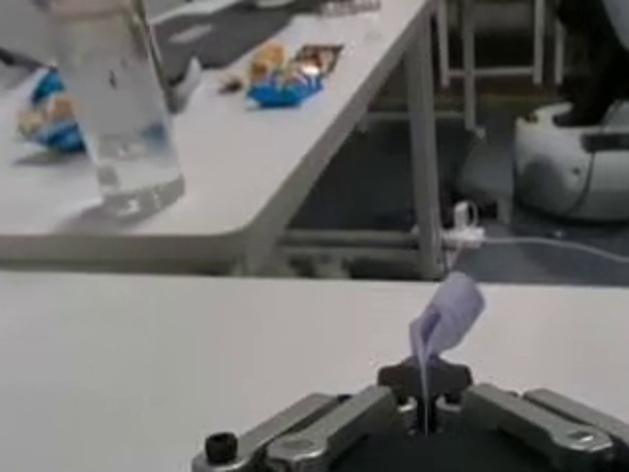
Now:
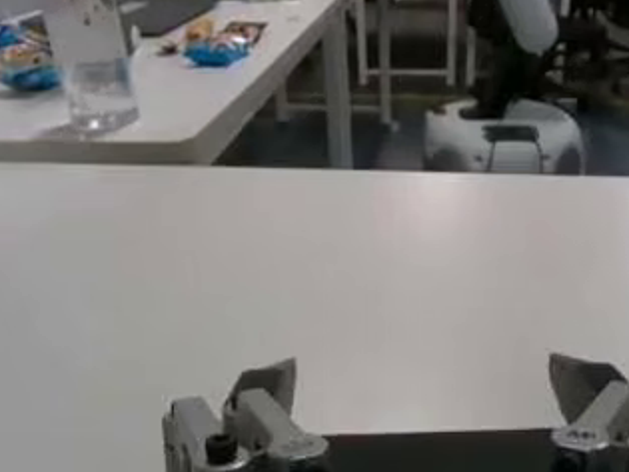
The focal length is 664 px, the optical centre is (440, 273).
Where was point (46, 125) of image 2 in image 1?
[79, 206]
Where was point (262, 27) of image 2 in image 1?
[338, 50]
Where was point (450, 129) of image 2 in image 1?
[543, 139]
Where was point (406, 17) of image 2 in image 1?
[490, 11]
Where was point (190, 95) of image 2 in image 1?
[250, 154]
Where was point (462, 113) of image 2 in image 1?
[556, 119]
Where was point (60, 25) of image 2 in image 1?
[80, 88]
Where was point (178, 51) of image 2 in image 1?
[242, 87]
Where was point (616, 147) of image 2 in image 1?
out of view
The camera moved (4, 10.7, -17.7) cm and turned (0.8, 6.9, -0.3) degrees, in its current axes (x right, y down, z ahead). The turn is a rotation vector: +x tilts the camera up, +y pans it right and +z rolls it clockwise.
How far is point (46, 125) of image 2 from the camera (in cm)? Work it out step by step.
In image 1: (79, 206)
Lens distortion: small
Corrected for the turn = (79, 206) rotated by (-0.8, -6.9, 0.3) degrees = (-31, 208)
Disparity in y = 208 - 125 = 83 px
Pixels from centre = 208 - 273 = -65 px
Depth = (focal length × move down - pixels from centre × move ahead) / disparity = (664 × 10.7 - (-65) × (-17.7)) / 83 = (7104.8 - 1150.5) / 83 = 5954.3 / 83 = 71.7 cm
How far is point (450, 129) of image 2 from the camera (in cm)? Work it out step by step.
In image 1: (543, 139)
Lens distortion: small
Corrected for the turn = (543, 139) rotated by (-0.8, -6.9, 0.3) degrees = (463, 150)
Disparity in y = 150 - 129 = 21 px
Pixels from centre = 150 - 273 = -123 px
Depth = (focal length × move down - pixels from centre × move ahead) / disparity = (664 × 10.7 - (-123) × (-17.7)) / 21 = (7104.8 - 2177.1) / 21 = 4927.7 / 21 = 234.7 cm
